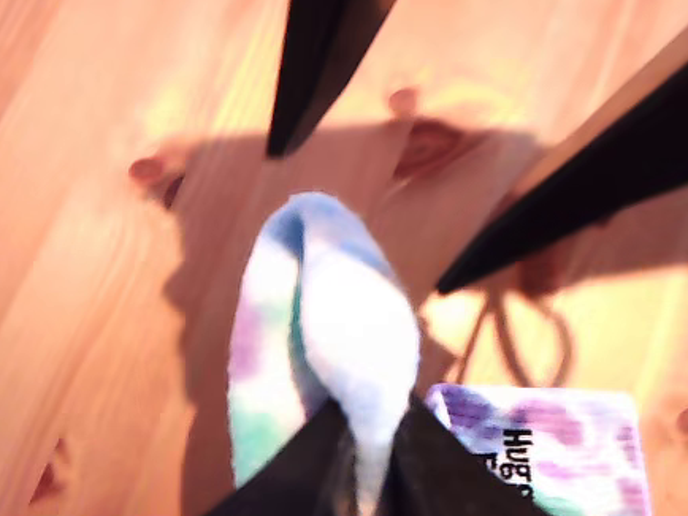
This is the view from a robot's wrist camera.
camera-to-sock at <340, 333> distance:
11cm
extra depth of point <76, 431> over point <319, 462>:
23cm
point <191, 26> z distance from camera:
36cm
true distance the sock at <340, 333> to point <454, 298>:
23cm
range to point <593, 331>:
33cm
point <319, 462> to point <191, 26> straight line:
31cm
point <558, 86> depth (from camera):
36cm
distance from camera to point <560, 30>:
36cm
